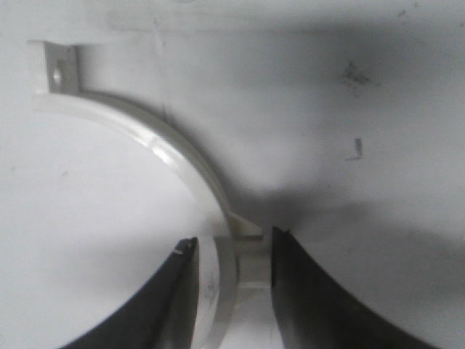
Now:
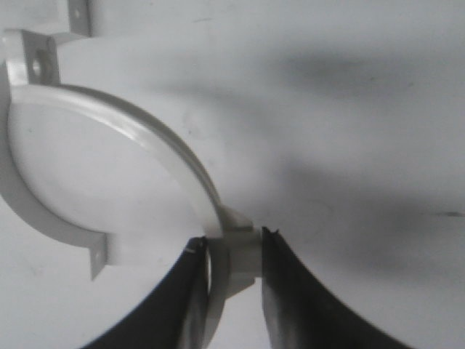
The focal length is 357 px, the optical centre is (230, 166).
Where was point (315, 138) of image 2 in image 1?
out of view
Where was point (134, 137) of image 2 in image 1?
moved
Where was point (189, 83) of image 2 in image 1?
out of view
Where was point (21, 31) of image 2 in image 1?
moved
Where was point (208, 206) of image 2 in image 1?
moved
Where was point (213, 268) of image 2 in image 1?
moved
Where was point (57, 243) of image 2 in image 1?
out of view
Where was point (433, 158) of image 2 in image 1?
[106, 267]
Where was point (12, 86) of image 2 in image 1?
moved
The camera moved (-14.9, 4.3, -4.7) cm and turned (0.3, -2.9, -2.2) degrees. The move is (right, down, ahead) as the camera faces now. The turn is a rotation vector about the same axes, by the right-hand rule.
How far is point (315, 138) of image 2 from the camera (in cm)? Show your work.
In image 1: out of view, so can't triangulate
Depth by eye: about 19.2 cm
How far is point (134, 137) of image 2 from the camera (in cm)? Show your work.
In image 1: it moved, so can't triangulate
Depth by eye: about 10.5 cm
